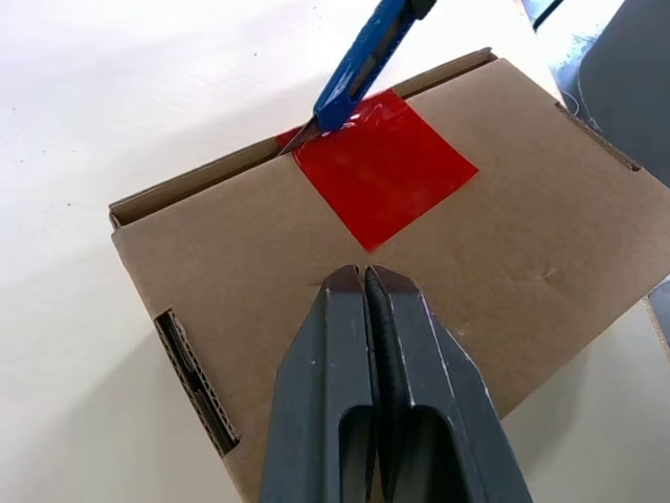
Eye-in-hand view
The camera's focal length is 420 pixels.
Operator: Depth reading at the red tape seen at <382, 167>? A rough figure will do. Reply in plain English.
Robot: It's roughly 13 centimeters from the lens.
Operator: Which is farther from the spot the photo was taken from, the spot at <179, 366> or the spot at <472, 254>? Reply in plain English.
Robot: The spot at <472, 254> is deeper.
Operator: Compare the depth of the spot at <428, 258> and the spot at <395, 393>; which is closer to the camera? Reply in plain English.
Robot: That would be the spot at <395, 393>.
Operator: Report the point-to-point distance between the spot at <395, 393> and the red tape seen at <382, 167>. A rough figure will do. Reply in plain English.
Robot: 8 centimeters or so.
Operator: How far off is the spot at <582, 282> from whoever took this picture? A rough figure will do. Reply in plain English.
Robot: The camera is 11 centimeters from the spot at <582, 282>.
